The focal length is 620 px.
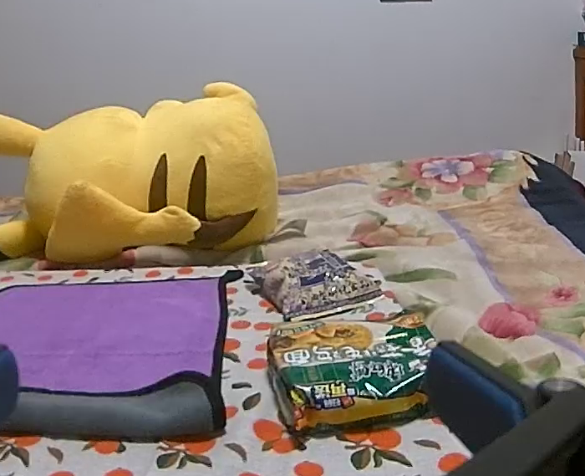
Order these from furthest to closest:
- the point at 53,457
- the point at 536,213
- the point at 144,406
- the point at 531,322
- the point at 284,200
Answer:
the point at 284,200 > the point at 536,213 > the point at 531,322 > the point at 144,406 > the point at 53,457

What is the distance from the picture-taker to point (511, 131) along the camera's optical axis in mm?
2010

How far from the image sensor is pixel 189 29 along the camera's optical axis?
187.5cm

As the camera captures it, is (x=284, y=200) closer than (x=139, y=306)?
No

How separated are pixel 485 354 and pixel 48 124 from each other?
1.781m

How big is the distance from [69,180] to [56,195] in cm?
3.0

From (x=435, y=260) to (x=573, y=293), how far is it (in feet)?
0.653

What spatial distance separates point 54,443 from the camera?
1.447 ft

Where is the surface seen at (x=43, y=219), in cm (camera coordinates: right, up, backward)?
(-37.5, 2.6, -88.4)

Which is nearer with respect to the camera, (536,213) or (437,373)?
(437,373)

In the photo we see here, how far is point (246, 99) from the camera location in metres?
0.963

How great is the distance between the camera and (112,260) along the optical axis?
0.887 m

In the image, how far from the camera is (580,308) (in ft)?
2.214

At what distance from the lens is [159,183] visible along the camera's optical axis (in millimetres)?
884

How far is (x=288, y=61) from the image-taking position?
192.0cm

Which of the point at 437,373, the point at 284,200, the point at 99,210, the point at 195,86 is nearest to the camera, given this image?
the point at 437,373

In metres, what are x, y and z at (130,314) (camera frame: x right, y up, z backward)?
(-0.179, -0.086, -0.670)

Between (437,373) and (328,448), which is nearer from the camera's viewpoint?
(437,373)

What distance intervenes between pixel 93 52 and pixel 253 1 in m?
0.549

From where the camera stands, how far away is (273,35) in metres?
1.893

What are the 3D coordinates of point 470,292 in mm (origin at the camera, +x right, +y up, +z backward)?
(219, -67, -734)

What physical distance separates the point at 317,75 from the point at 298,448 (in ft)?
5.382

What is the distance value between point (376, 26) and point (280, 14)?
31.1 cm
